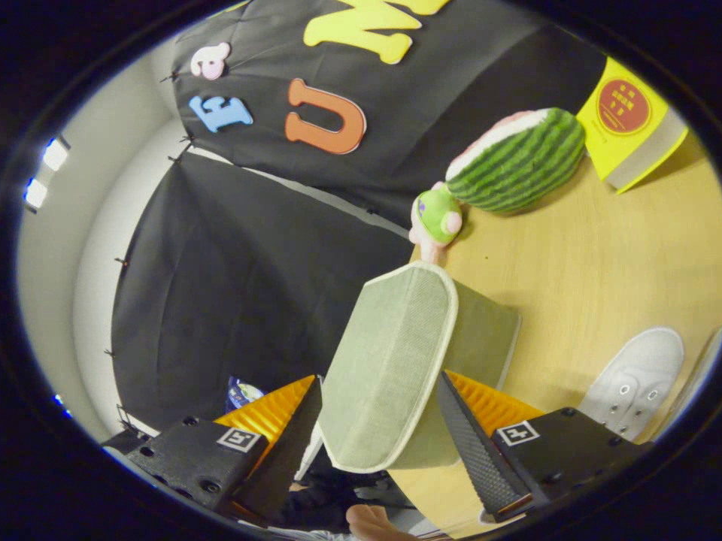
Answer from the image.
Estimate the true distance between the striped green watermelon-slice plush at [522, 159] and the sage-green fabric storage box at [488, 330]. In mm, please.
274
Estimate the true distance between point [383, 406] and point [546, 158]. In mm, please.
404
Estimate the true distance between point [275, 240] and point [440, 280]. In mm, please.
1026
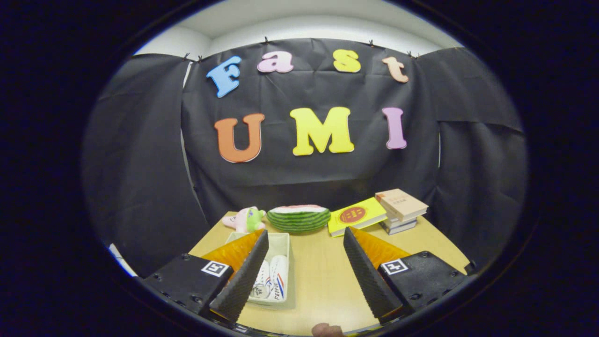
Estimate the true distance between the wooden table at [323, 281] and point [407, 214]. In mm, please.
450
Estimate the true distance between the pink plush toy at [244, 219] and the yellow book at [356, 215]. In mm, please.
520
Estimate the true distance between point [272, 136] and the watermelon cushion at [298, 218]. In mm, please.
544
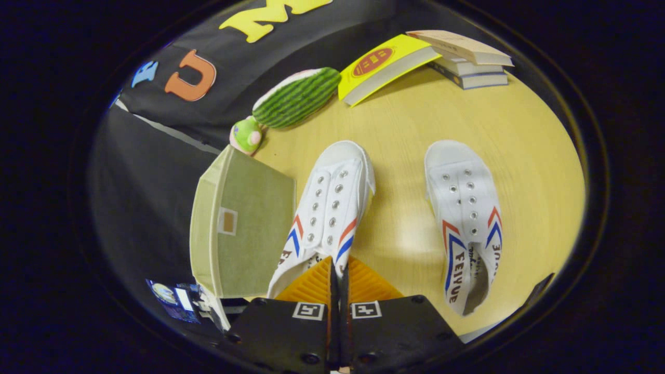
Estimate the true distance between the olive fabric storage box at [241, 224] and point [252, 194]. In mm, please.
61
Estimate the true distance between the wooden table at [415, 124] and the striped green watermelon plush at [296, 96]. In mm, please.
294
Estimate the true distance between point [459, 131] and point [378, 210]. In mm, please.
210
